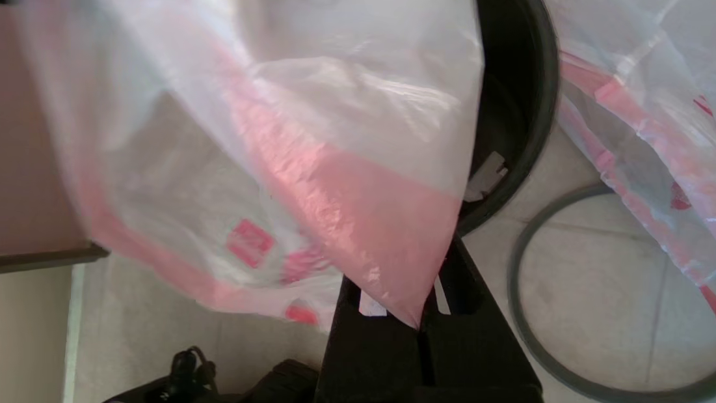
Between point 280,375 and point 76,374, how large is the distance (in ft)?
1.961

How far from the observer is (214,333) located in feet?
2.379

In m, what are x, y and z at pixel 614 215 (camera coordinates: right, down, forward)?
(0.296, 0.016, 0.478)

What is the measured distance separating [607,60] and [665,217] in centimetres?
16.0

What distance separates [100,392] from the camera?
0.859 meters

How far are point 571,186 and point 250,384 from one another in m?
0.574

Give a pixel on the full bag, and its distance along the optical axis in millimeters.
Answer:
[681, 116], 296 millimeters

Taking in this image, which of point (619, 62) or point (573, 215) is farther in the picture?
point (573, 215)

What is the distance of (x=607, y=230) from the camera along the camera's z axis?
0.481m

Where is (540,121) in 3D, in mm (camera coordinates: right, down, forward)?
(116, -51, 264)

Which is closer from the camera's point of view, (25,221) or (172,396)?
(172,396)

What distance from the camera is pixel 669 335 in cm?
45.8

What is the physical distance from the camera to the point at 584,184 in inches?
19.23

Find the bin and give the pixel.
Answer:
(525, 96)

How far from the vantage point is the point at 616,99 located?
322 millimetres

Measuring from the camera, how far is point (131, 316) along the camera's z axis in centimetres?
81.5

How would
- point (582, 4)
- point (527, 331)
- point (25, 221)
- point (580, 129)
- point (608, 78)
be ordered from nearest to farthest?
point (608, 78) < point (582, 4) < point (580, 129) < point (527, 331) < point (25, 221)

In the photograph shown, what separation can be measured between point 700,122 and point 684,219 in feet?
0.346

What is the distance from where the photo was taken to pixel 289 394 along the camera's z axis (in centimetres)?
53.6

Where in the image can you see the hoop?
(594, 388)
